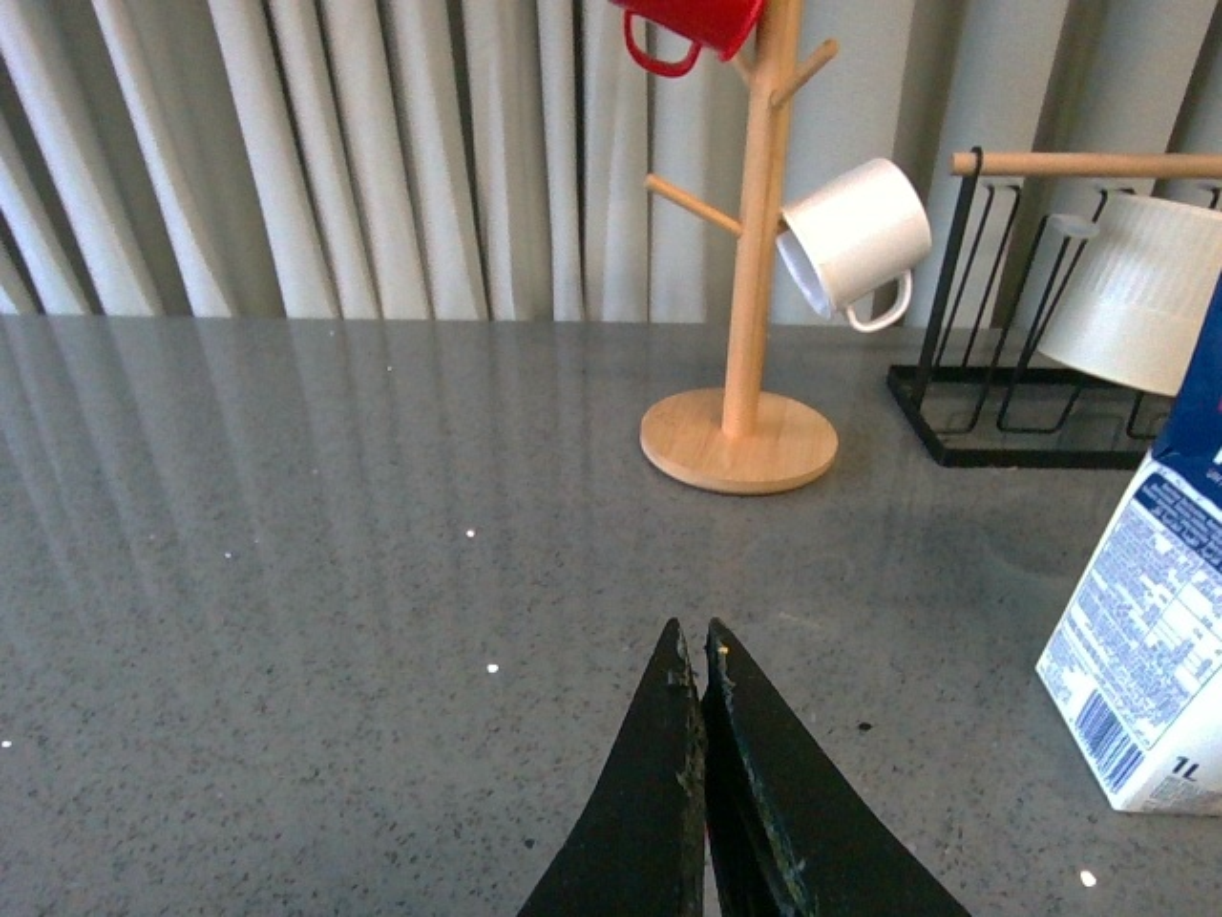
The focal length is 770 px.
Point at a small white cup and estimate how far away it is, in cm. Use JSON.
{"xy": [856, 235], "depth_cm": 40.5}
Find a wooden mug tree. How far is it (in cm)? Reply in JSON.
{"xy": [751, 287], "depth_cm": 43.4}
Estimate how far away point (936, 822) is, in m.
0.269
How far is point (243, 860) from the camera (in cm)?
25.2
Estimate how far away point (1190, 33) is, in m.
0.549
